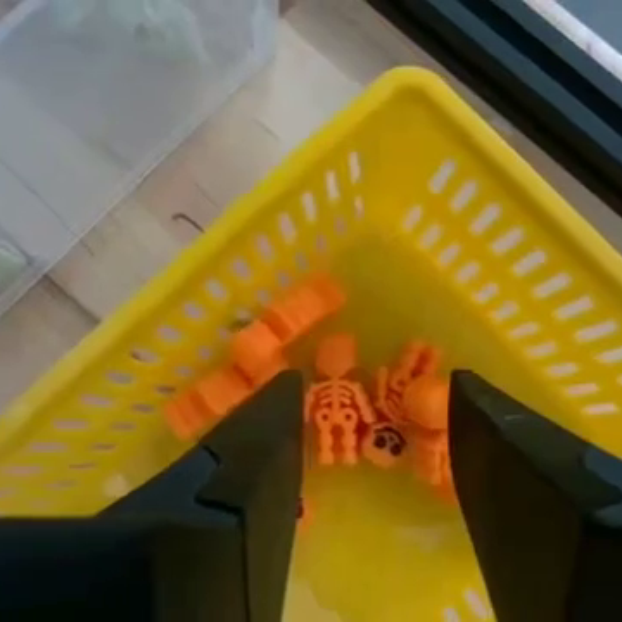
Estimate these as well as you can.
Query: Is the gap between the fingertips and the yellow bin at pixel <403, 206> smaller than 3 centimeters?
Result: no
